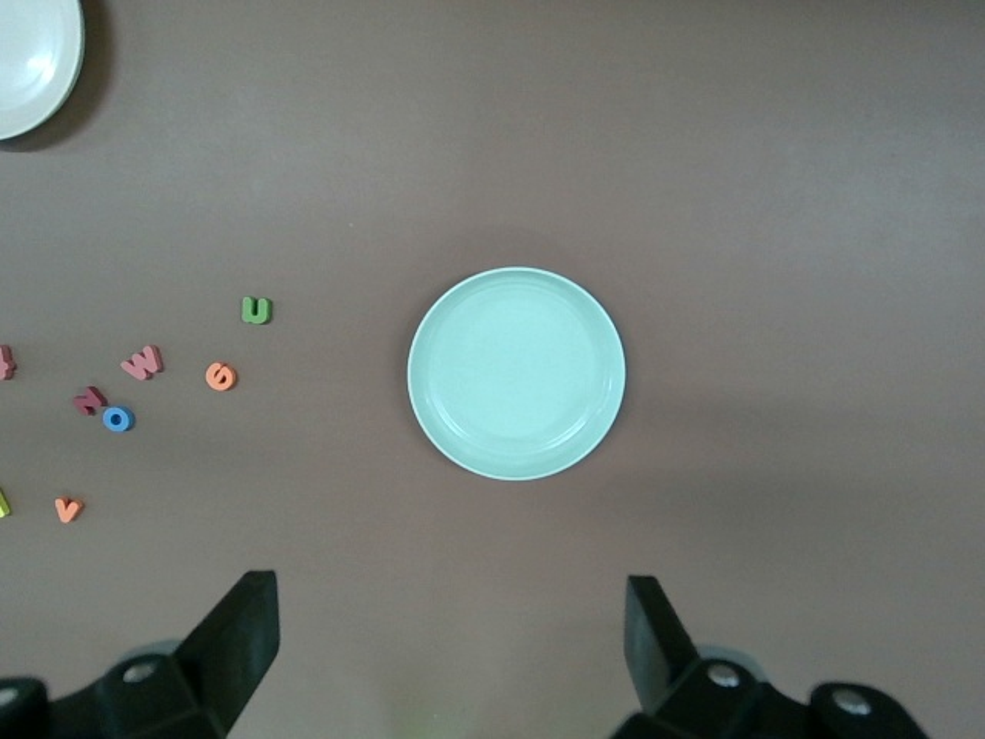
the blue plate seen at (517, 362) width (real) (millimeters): 197
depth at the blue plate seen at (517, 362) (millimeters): 560
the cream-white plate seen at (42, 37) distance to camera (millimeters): 503
